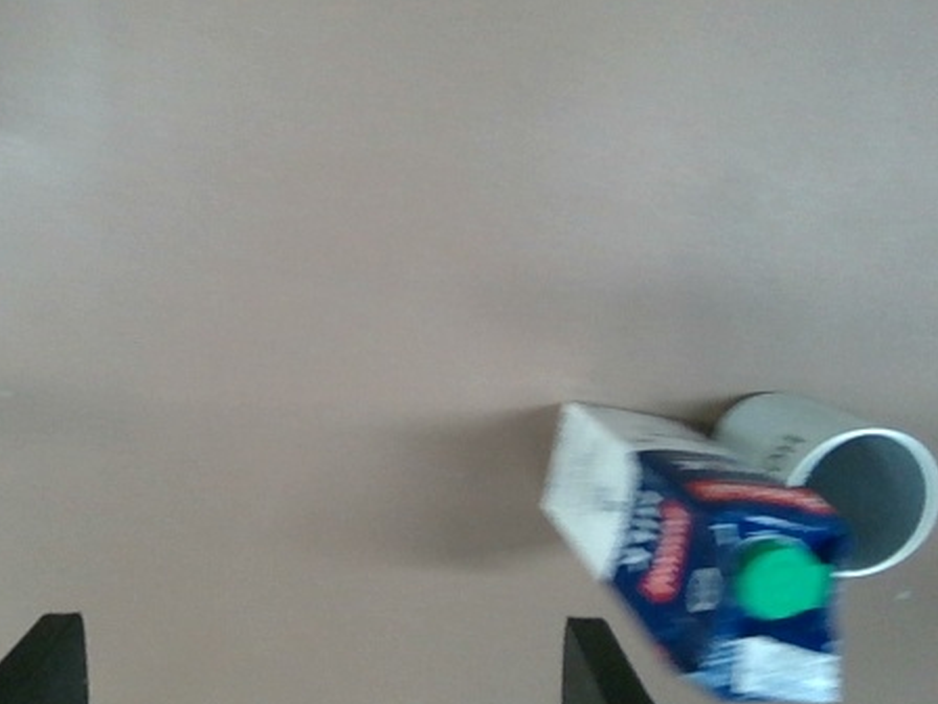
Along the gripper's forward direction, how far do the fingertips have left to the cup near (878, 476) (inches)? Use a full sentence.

To be level with the cup near (878, 476), the gripper must still advance 11.7 inches.

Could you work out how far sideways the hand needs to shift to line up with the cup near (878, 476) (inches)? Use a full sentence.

Lining my fingers up with the cup near (878, 476) takes a sideways move of 11.8 inches right.

